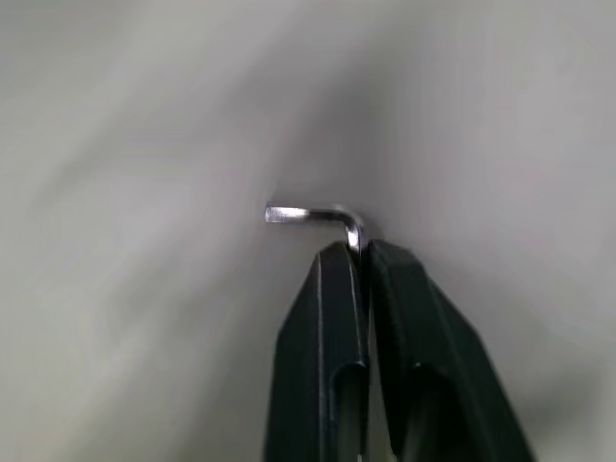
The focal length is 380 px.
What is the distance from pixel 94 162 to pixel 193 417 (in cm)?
7.5

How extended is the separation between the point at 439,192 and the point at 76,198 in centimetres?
10.0

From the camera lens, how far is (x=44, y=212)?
0.105 m

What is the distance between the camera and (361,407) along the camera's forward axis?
0.065m

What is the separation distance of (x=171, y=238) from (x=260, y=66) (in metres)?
0.057

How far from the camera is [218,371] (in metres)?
0.094

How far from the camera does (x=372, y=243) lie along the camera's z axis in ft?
0.310

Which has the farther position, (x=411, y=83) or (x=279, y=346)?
(x=411, y=83)

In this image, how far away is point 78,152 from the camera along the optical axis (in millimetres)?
109

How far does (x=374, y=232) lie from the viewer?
0.326 ft

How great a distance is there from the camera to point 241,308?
97 mm

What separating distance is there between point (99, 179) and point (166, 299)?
0.131ft

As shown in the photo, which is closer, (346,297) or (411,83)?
(346,297)

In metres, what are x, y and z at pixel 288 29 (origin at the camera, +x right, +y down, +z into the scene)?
(-0.005, -0.062, 0.117)

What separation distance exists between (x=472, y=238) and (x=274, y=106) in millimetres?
65

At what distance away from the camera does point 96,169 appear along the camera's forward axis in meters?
0.108

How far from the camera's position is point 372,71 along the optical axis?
11.2 cm

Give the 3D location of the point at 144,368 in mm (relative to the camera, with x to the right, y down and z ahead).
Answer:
(-40, 35, 96)

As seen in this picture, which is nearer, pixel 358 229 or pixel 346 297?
pixel 346 297

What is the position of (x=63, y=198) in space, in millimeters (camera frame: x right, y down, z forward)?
(-68, -9, 106)

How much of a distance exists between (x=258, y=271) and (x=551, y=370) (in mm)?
73
